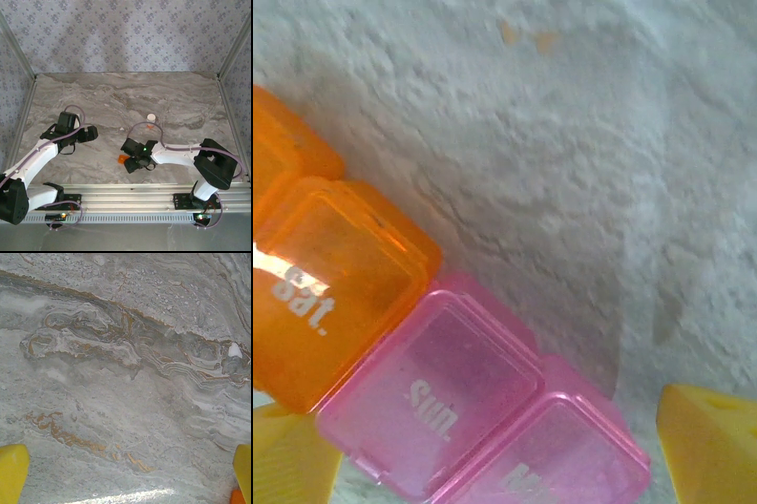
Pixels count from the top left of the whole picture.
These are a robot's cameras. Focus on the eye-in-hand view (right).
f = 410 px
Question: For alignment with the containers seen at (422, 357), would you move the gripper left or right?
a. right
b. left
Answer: b. left

